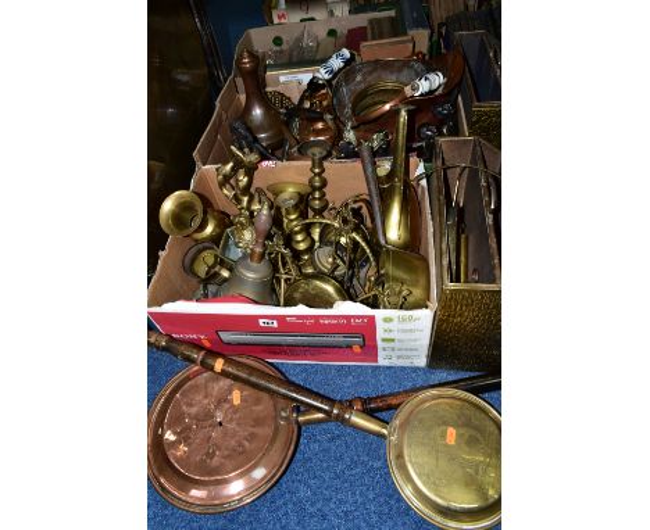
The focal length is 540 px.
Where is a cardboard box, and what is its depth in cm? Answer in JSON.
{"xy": [292, 322], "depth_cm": 93.1}
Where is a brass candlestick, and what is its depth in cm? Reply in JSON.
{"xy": [317, 181], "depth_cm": 108.2}
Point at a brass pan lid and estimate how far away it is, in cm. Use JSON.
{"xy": [217, 440], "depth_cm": 93.9}
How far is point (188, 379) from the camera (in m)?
1.00
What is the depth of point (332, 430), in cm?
105.3
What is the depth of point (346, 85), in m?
1.30
